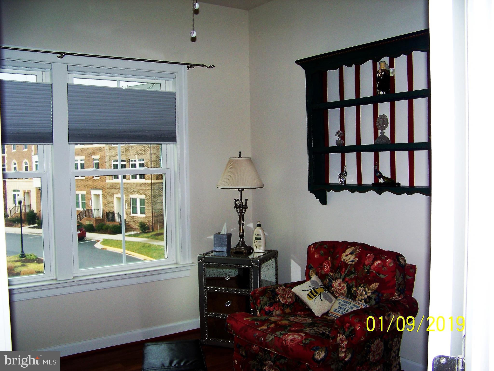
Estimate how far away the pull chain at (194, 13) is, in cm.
210.0
